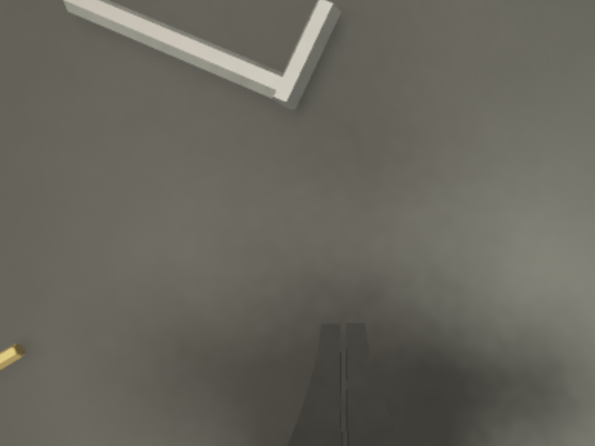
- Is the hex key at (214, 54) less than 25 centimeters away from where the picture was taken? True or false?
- True.
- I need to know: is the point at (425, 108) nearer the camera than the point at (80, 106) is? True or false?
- True.
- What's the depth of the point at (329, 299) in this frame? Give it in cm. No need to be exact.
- About 16 centimeters.
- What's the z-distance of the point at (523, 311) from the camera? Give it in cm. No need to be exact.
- About 15 centimeters.
